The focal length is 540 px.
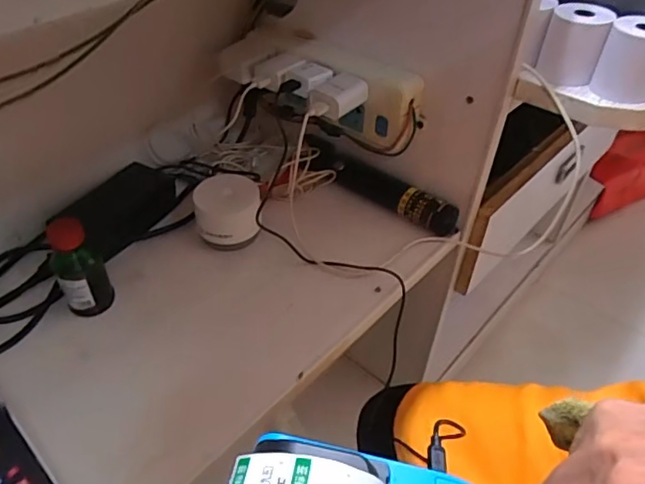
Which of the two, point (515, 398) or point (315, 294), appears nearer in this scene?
point (515, 398)

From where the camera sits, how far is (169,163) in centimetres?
65.0

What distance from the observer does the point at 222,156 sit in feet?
2.123

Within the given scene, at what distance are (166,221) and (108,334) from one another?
14.9cm

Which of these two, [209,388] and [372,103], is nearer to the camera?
[209,388]

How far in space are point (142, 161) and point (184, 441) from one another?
348mm

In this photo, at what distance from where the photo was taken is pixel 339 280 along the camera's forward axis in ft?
1.821

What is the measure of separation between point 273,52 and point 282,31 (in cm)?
5.6

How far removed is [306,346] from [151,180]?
28.6 centimetres

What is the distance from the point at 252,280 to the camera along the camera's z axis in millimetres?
552

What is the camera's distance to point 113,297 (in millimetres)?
512

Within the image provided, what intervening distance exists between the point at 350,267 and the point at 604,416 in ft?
1.080

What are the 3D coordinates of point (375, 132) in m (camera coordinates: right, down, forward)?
(0.056, -0.117, 0.576)

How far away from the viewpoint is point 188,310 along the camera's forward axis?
20.76 inches

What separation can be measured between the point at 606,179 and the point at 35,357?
124.7 centimetres

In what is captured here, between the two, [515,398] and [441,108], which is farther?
[441,108]

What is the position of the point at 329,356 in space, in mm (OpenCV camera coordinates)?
(6, 104, 487)

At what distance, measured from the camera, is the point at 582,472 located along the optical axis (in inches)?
9.51

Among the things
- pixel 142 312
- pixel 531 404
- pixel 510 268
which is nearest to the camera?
pixel 531 404

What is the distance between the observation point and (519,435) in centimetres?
43.6

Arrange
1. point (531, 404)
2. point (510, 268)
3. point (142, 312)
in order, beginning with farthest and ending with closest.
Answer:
point (510, 268) > point (142, 312) > point (531, 404)

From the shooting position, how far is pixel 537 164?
0.681 m

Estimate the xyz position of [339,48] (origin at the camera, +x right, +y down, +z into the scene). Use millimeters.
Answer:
(18, -209, 583)
